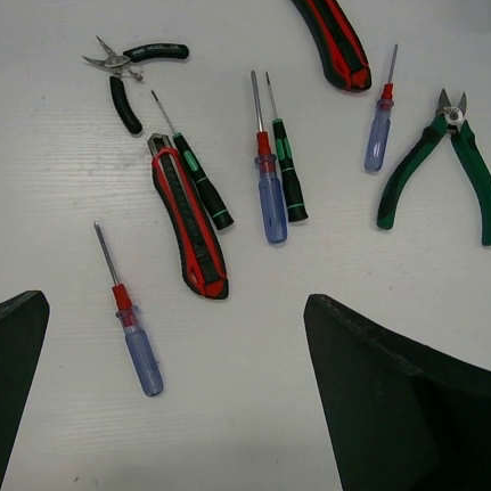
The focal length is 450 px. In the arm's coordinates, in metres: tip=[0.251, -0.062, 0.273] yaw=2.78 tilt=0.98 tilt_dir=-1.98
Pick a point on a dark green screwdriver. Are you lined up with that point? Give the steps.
Dark green screwdriver: at (214, 205)
Going straight down, the gripper lands at: (165, 298)
Error right in the image ~ 0.043 m
Error up in the image ~ 0.084 m
Image right, in the arm's axes = (cos(yaw), sin(yaw)) = (cos(2.78), sin(2.78)) = (-0.935, 0.354)
Image up, in the arm's axes = (-sin(yaw), cos(yaw)) = (-0.354, -0.935)
Move = error right * image right + error up * image up = 0.043 * (-0.935, 0.354) + 0.084 * (-0.354, -0.935) = (-0.070, -0.063) m
New position = tip + move = (0.251, -0.062) + (-0.070, -0.063) = (0.181, -0.125) m
Length of the move = sqrt((-0.070)**2 + (-0.063)**2) = 0.094 m
Lined up (within 0.02 m)? 0.094 >= 0.02, so no
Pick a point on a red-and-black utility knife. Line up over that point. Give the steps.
Red-and-black utility knife: at (344, 57)
Going straight down, the gripper lands at: (165, 298)
Error right in the image ~ 0.164 m
Error up in the image ~ 0.223 m
Image right, in the arm's axes = (cos(yaw), sin(yaw)) = (cos(2.78), sin(2.78)) = (-0.935, 0.354)
Image up, in the arm's axes = (-sin(yaw), cos(yaw)) = (-0.354, -0.935)
Move = error right * image right + error up * image up = 0.164 * (-0.935, 0.354) + 0.223 * (-0.354, -0.935) = (-0.232, -0.150) m
New position = tip + move = (0.251, -0.062) + (-0.232, -0.150) = (0.019, -0.212) m
Length of the move = sqrt((-0.232)**2 + (-0.150)**2) = 0.276 m
Lined up before moving (within 0.02 m)? 0.276 >= 0.02, so no
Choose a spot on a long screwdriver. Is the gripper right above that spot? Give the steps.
Long screwdriver: at (270, 190)
Going straight down, the gripper lands at: (165, 298)
Error right in the image ~ 0.094 m
Error up in the image ~ 0.097 m
Image right, in the arm's axes = (cos(yaw), sin(yaw)) = (cos(2.78), sin(2.78)) = (-0.935, 0.354)
Image up, in the arm's axes = (-sin(yaw), cos(yaw)) = (-0.354, -0.935)
Move = error right * image right + error up * image up = 0.094 * (-0.935, 0.354) + 0.097 * (-0.354, -0.935) = (-0.122, -0.057) m
New position = tip + move = (0.251, -0.062) + (-0.122, -0.057) = (0.129, -0.119) m
Length of the move = sqrt((-0.122)**2 + (-0.057)**2) = 0.135 m
Lined up (within 0.02 m)? 0.135 >= 0.02, so no
